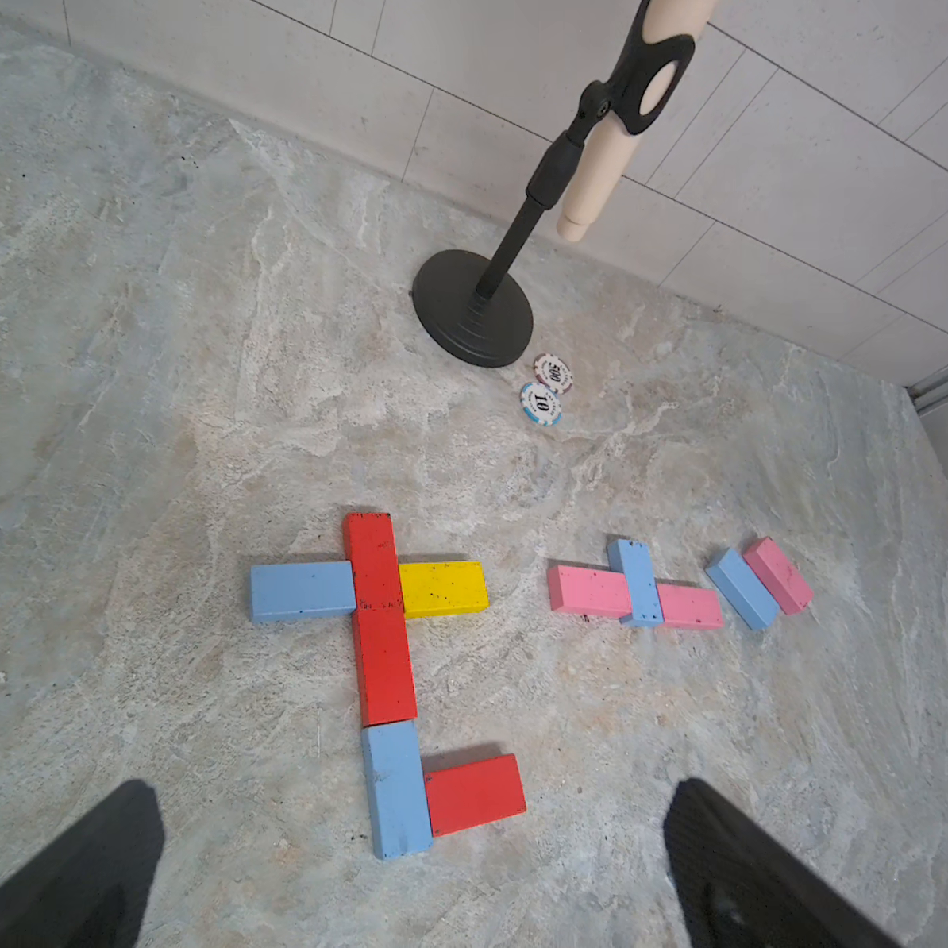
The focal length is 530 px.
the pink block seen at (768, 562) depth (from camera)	46 centimetres
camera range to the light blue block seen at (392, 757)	29 centimetres
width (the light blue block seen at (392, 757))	3 centimetres
